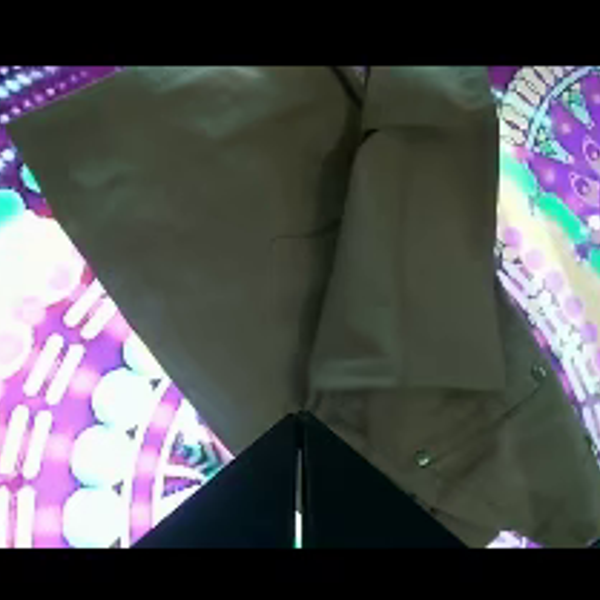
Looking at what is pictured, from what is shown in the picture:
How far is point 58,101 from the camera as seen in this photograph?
1.484 feet

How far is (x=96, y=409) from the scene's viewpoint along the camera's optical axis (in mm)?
428

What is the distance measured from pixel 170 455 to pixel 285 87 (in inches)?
10.40

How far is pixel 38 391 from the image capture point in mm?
420

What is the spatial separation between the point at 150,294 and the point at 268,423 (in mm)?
113

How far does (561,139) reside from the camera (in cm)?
57.5

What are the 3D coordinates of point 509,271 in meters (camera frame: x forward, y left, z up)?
(0.530, -0.159, 0.022)

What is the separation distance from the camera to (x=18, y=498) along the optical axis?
1.325 feet

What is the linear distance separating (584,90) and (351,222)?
28.1 cm

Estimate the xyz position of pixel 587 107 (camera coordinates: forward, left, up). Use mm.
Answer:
(590, -240, 161)

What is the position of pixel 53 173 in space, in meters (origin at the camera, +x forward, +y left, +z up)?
(0.443, 0.160, 0.082)

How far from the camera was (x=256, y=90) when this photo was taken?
0.484 m

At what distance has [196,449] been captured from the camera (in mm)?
441

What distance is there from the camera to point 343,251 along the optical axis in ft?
1.460

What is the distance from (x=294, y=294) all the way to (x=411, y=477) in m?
0.140

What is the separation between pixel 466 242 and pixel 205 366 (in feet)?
0.647

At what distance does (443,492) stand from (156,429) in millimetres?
186

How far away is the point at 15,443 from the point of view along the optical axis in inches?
16.13
